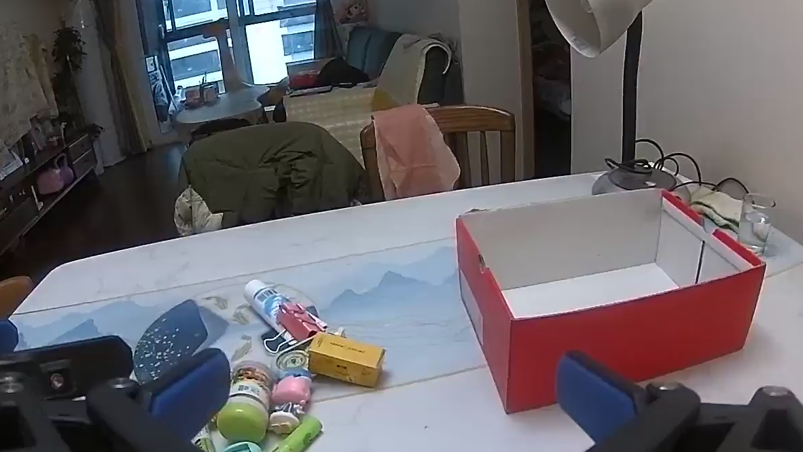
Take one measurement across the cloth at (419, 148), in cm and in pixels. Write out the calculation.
Physical size ≈ 20.6 cm
Edges: (377, 156), (446, 144)
Size in the image = √((446 - 377)² + (156 - 144)²) = 70 px
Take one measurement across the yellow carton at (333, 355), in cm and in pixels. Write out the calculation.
Physical size ≈ 7.3 cm
Edges: (307, 349), (380, 368)
Size in the image = √((380 - 307)² + (368 - 349)²) = 75 px
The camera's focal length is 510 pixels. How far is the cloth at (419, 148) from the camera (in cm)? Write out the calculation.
Depth = focal length · physical size / size in the image = 510 · 20.6 / 70 = 150.1 cm
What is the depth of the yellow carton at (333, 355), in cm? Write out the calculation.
Depth = focal length · physical size / size in the image = 510 · 7.3 / 75 = 49.6 cm
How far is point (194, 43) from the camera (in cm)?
460.5
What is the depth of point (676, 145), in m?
0.964
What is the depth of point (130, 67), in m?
4.369
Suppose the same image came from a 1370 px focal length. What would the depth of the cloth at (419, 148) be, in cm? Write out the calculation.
Depth = focal length · physical size / size in the image = 1370 · 20.6 / 70 = 403.2 cm
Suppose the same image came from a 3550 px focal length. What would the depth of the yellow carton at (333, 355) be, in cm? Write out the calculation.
Depth = focal length · physical size / size in the image = 3550 · 7.3 / 75 = 345.5 cm
